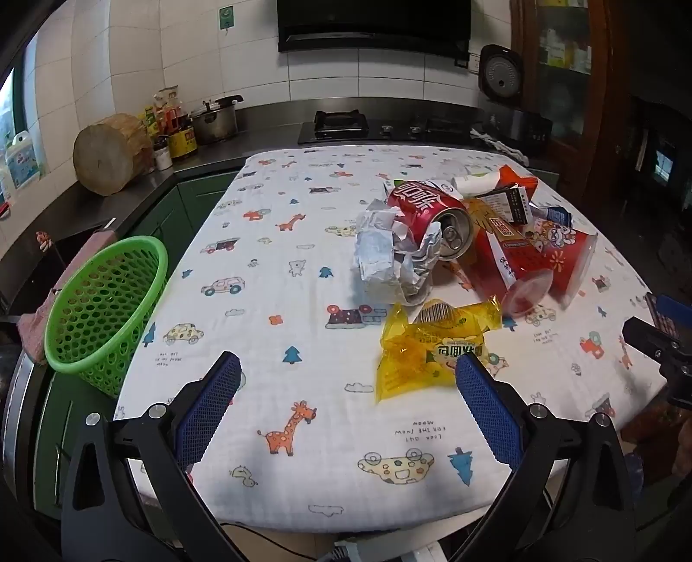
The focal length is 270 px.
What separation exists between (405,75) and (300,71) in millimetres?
502

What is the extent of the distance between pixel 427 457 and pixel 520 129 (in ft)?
3.70

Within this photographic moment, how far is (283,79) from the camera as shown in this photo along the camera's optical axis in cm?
96.1

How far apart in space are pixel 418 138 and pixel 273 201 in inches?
26.35

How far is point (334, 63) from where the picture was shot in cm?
93.4

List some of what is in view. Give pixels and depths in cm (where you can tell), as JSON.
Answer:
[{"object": "wooden chopping block", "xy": [110, 154]}, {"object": "green basket", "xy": [104, 303]}, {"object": "red plastic cup", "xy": [567, 260], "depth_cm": 22.0}, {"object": "red can", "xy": [428, 216], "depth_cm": 22.9}, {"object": "yellow wrapper", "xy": [433, 346], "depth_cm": 16.6}, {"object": "pot", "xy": [216, 121], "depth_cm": 87.3}]

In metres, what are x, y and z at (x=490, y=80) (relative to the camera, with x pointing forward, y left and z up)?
(0.843, -0.654, 0.917)

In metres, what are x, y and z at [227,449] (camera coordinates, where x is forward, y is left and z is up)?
(0.153, 0.090, -0.126)

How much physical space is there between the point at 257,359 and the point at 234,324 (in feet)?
0.17

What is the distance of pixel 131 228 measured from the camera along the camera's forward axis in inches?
20.50

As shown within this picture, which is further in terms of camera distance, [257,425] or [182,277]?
[182,277]

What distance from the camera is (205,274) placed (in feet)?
0.97

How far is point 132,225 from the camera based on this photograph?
1.699 feet

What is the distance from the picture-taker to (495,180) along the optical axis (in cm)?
34.6

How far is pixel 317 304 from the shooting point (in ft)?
0.85

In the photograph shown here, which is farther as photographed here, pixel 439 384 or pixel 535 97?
pixel 535 97

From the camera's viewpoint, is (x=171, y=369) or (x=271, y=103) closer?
(x=171, y=369)

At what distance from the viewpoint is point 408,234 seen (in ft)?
0.80
